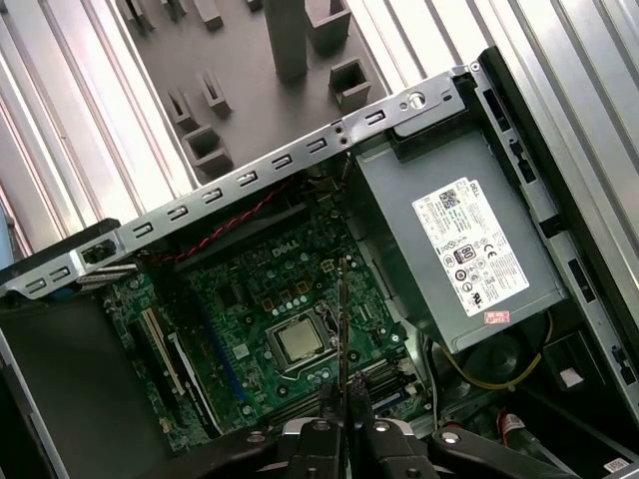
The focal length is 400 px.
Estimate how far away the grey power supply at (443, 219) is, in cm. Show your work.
True size ≈ 11.7 cm
Edge pixels: (413, 157), (498, 332)
Size in the image = √((498 − 413)² + (332 − 157)²) = 195 px
Depth = focal length × true size ÷ size in the image = 400 × 11.7 ÷ 195 = 24.0 cm
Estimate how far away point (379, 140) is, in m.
0.240
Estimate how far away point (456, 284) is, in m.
0.238
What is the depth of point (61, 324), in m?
0.312
